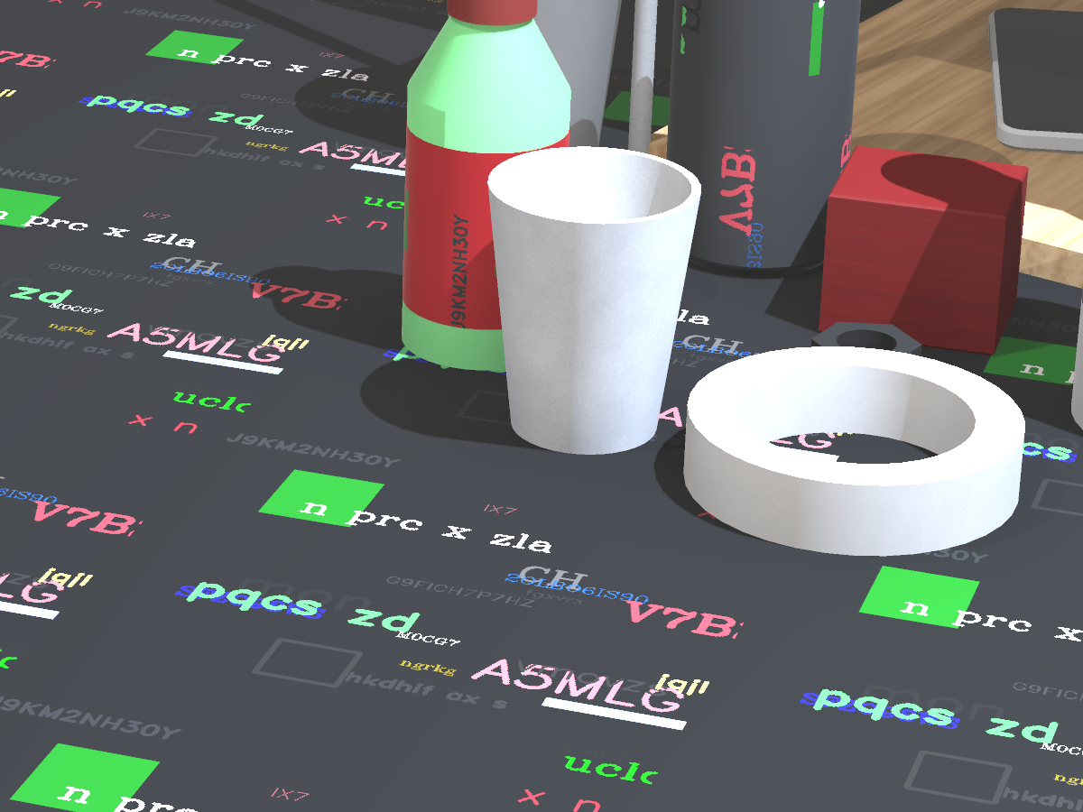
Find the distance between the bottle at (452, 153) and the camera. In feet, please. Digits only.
4.4

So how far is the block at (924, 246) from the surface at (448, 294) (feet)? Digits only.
0.5

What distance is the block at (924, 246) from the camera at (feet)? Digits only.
4.6

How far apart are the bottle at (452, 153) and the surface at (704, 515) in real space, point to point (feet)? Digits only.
0.5

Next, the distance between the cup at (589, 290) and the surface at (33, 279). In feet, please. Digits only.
0.8

